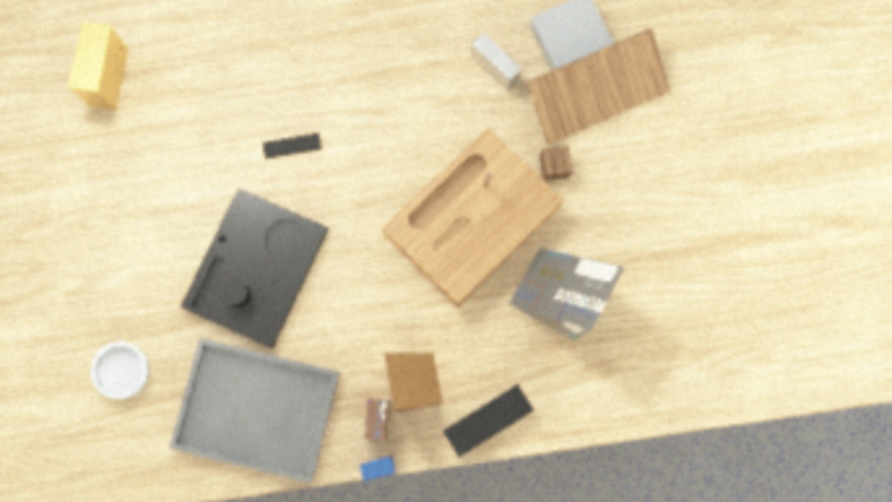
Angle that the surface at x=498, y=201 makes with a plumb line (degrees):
89
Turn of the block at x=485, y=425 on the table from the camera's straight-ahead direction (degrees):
54
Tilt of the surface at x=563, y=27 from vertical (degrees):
90
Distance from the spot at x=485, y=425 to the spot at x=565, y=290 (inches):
6.8
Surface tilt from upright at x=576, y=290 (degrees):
34
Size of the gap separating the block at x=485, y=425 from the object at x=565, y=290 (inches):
2.9
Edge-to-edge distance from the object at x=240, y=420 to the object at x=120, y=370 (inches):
1.8
